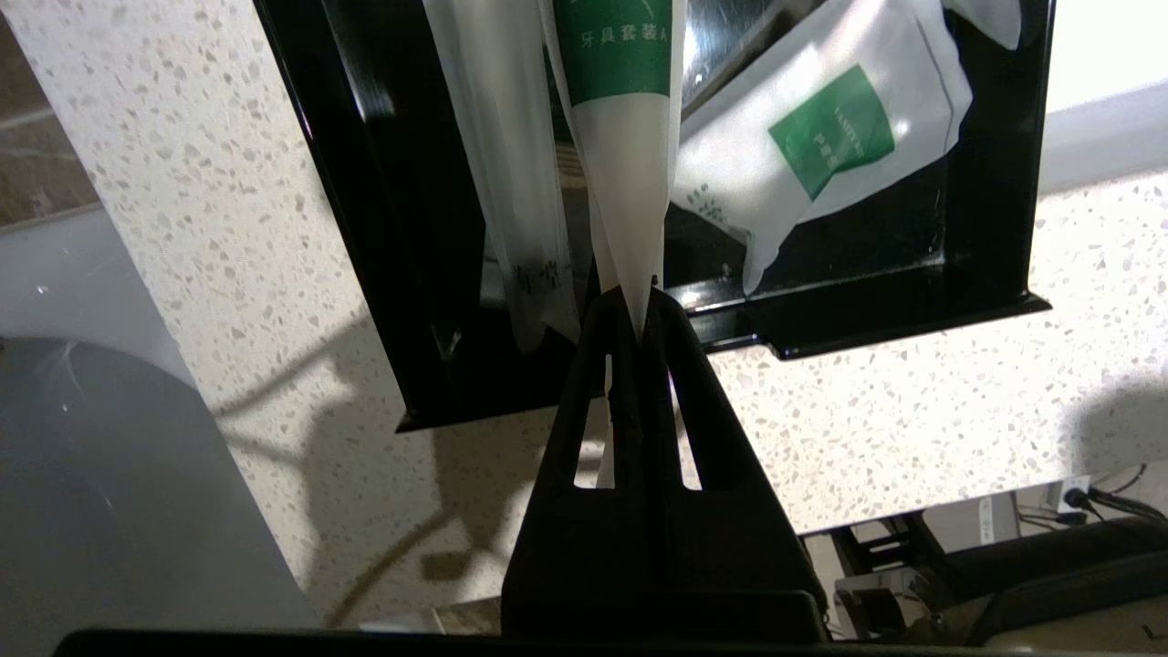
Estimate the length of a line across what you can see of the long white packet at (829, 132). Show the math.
True size ≈ 5.3 cm
Opposite edges: (767, 50), (874, 192)
Apparent size = sqrt((874 - 767)^2 + (192 - 50)^2) = 178 px
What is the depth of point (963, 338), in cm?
23.6
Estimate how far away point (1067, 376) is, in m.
0.240
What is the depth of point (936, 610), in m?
0.422
